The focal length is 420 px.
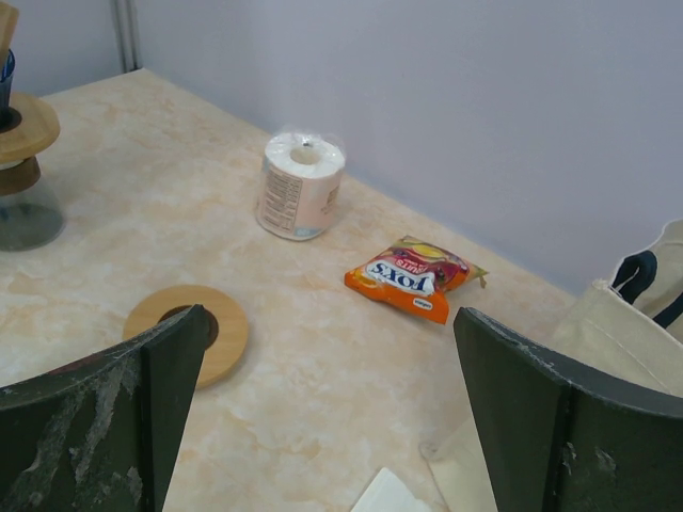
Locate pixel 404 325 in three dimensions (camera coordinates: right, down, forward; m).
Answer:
(0.080, 0.083, 0.525)

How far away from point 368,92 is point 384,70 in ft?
0.136

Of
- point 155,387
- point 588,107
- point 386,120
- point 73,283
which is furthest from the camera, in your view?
point 386,120

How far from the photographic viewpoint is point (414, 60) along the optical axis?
58.5 cm

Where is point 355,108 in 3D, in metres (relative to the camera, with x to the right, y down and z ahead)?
(0.023, -0.242, 0.668)

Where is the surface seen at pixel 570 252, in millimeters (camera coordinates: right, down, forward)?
(343, -11, 623)

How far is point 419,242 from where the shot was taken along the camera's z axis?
23.12 inches

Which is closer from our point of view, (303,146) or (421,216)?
(303,146)

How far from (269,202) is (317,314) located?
16.2cm

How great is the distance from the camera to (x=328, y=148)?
1.845 ft

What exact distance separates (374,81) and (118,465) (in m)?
0.633

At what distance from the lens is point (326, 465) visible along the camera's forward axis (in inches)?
15.23

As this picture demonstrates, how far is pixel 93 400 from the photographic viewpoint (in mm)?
79

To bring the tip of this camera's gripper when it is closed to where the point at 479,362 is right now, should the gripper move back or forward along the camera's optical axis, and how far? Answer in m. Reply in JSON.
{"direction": "back", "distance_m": 0.023}

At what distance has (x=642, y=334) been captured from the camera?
235 millimetres

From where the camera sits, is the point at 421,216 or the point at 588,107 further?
the point at 421,216

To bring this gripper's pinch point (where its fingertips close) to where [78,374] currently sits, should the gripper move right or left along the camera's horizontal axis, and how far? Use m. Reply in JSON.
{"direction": "left", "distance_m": 0.050}

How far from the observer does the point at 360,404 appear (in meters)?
0.437

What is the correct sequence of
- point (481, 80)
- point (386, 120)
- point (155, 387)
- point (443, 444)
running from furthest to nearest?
point (386, 120) > point (481, 80) > point (443, 444) > point (155, 387)

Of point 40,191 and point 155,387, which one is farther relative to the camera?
point 40,191

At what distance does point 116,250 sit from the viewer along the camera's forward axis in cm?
50.2

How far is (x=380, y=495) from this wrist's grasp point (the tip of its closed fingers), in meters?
0.304

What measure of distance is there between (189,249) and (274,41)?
14.92 inches

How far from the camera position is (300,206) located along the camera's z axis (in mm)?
538

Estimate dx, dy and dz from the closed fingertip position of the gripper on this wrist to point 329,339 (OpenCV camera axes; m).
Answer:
(-0.010, 0.073, 0.336)

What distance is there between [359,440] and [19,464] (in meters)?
0.386

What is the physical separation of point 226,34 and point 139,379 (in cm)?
75.4
